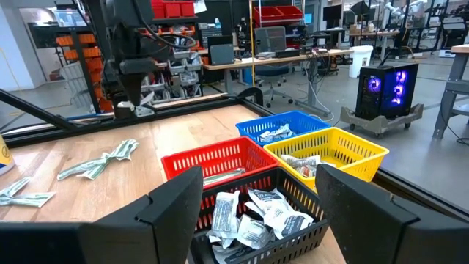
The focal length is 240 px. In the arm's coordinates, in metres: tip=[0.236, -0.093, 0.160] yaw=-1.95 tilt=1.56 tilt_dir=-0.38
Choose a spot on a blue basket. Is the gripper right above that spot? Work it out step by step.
Blue basket: pixel (303, 124)
Spot straight below the gripper: below the image
Offset right in the image ≈ 0.124 m
Offset up in the image ≈ 0.382 m
Image right, in the arm's axes = (cos(yaw), sin(yaw)) = (cos(-1.95), sin(-1.95)) = (-0.370, -0.929)
Image up, in the arm's axes = (-sin(yaw), cos(yaw)) = (0.929, -0.370)
Move = offset right × image right + offset up × image up = 0.124 × (-0.370, -0.929) + 0.382 × (0.929, -0.370) = (0.309, -0.257) m
Target = tip + move = (0.236, -0.093) + (0.309, -0.257) = (0.545, -0.350) m
Distance to move = √(0.309² + (-0.257)²) = 0.402 m
Lined up (within 0.02 m)? 0.402 ≥ 0.02, so no
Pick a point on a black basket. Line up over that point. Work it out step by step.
Black basket: pixel (282, 250)
Spot straight below the gripper: below the image
Offset right in the image ≈ 0.026 m
Offset up in the image ≈ 0.084 m
Image right, in the arm's axes = (cos(yaw), sin(yaw)) = (cos(-1.95), sin(-1.95)) = (-0.370, -0.929)
Image up, in the arm's axes = (-sin(yaw), cos(yaw)) = (0.929, -0.370)
Move = offset right × image right + offset up × image up = 0.026 × (-0.370, -0.929) + 0.084 × (0.929, -0.370) = (0.068, -0.055) m
Target = tip + move = (0.236, -0.093) + (0.068, -0.055) = (0.304, -0.148) m
Distance to move = √(0.068² + (-0.055)²) = 0.087 m
Already lined up (within 0.02 m)? 0.087 ≥ 0.02, so no
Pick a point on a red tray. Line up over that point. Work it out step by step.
Red tray: pixel (235, 153)
Spot straight below the gripper: below the image
Offset right in the image ≈ -0.021 m
Offset up in the image ≈ 0.287 m
Image right, in the arm's axes = (cos(yaw), sin(yaw)) = (cos(-1.95), sin(-1.95)) = (-0.370, -0.929)
Image up, in the arm's axes = (-sin(yaw), cos(yaw)) = (0.929, -0.370)
Move = offset right × image right + offset up × image up = -0.021 × (-0.370, -0.929) + 0.287 × (0.929, -0.370) = (0.274, -0.087) m
Target = tip + move = (0.236, -0.093) + (0.274, -0.087) = (0.510, -0.180) m
Distance to move = √(0.274² + (-0.087)²) = 0.287 m
Already lined up (within 0.02 m)? 0.287 ≥ 0.02, so no
